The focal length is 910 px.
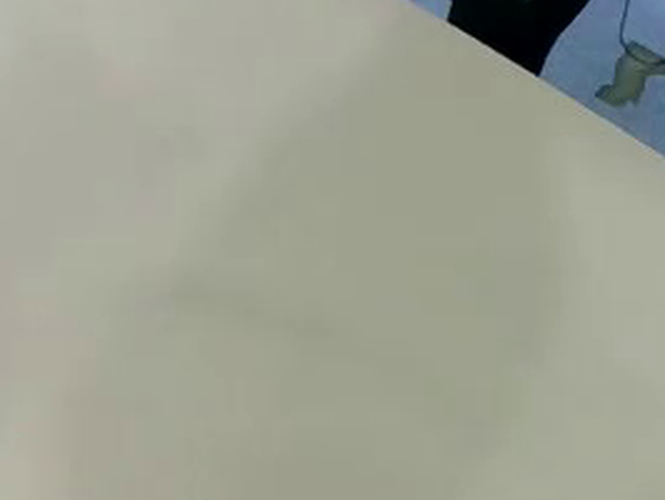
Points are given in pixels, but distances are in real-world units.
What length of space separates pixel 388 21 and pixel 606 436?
415 mm

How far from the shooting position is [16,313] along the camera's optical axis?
68.6 centimetres

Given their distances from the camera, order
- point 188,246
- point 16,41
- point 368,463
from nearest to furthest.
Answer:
point 368,463
point 188,246
point 16,41

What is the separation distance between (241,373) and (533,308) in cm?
23.2

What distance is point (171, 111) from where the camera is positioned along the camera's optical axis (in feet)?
2.506

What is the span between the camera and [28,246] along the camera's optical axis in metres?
0.710

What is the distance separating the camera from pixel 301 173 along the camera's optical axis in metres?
0.741

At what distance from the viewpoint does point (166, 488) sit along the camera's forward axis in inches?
24.91

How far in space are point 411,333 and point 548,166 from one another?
0.194 m

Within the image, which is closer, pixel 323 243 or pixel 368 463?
pixel 368 463

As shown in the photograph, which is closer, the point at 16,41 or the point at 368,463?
the point at 368,463

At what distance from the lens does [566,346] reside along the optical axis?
0.684 metres

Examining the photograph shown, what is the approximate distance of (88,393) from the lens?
2.168ft

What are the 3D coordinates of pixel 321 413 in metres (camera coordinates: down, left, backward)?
(0.119, 0.010, -0.659)

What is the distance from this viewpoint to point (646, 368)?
67.7 centimetres

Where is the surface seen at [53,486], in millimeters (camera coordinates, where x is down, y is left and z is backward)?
(169, 209, -632)

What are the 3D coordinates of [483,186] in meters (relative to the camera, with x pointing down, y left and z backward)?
(-0.053, -0.124, -0.740)

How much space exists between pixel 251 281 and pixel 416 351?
138 mm

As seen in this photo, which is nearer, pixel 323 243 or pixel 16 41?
pixel 323 243

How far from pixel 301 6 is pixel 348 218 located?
22.2cm

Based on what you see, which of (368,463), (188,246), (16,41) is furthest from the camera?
(16,41)

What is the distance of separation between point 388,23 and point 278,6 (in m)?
0.103

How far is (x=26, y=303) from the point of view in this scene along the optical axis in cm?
68.9
